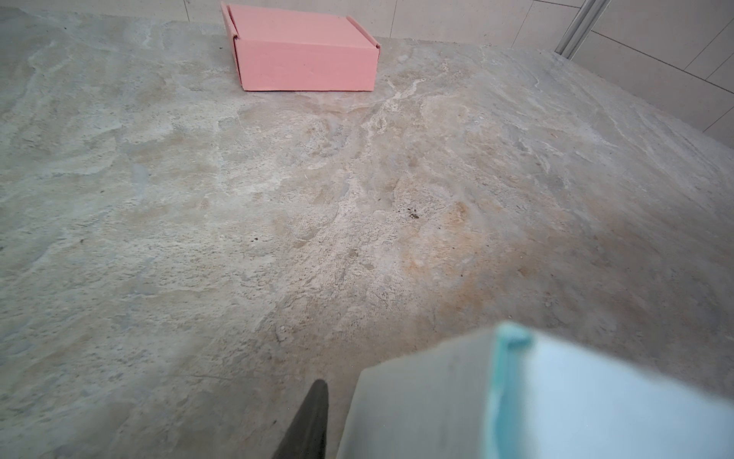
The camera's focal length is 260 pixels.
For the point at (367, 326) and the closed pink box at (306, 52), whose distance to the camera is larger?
the closed pink box at (306, 52)
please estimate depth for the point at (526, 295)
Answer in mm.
170 mm
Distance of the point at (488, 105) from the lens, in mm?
347 mm
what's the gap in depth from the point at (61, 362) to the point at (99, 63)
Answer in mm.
146 mm
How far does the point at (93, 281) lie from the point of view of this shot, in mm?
131 mm
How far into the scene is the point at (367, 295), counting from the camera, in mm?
150 mm
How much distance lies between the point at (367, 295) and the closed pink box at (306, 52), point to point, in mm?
244 mm
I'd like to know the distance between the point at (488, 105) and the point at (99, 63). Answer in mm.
445 mm
